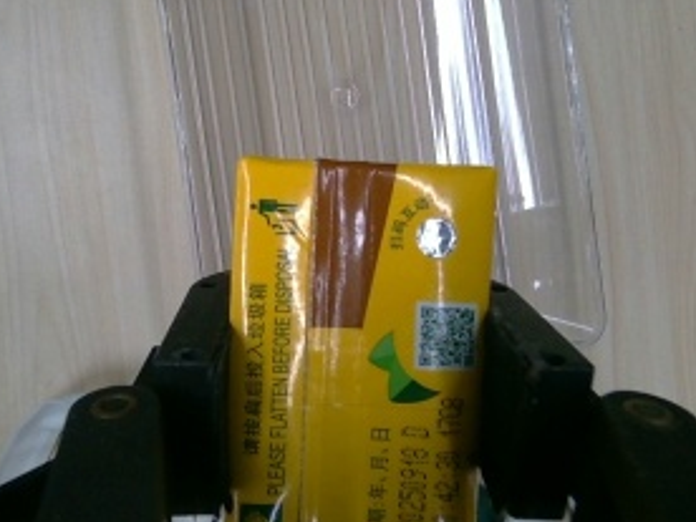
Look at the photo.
The image puts the point at (x=152, y=445) at a depth of 5.8 cm.
Between the point at (x=624, y=129) and the point at (x=190, y=371), the one that comes first in depth is the point at (x=190, y=371).
Between the point at (x=291, y=248) and the point at (x=624, y=253), the one closer to the camera is the point at (x=291, y=248).
Seen from the camera, the yellow carton at (x=359, y=374) lies at a depth of 8.2 cm.
The point at (x=298, y=354) is at a depth of 8.2 cm.
From the viewpoint of this photo, the point at (x=361, y=225) is 8.2 cm away.
